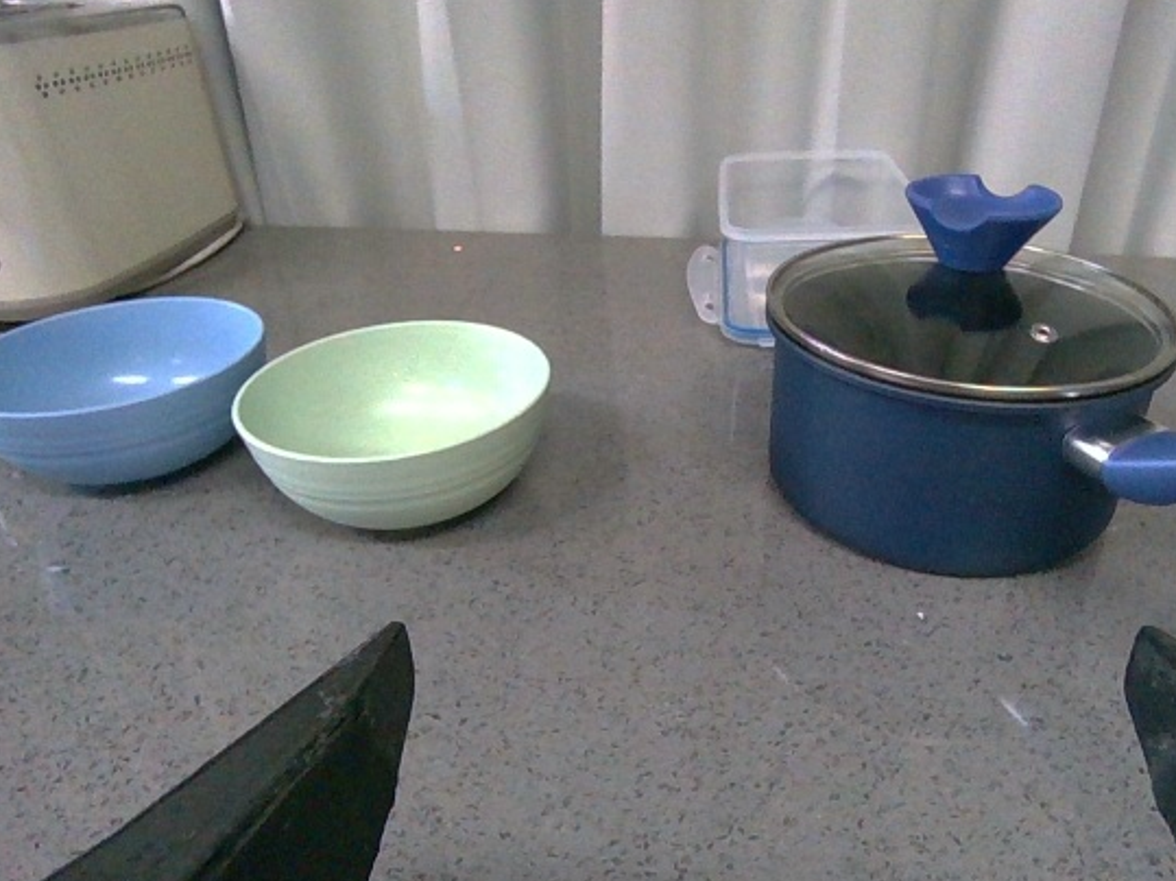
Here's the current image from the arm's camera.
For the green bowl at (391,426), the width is 0.127 m.
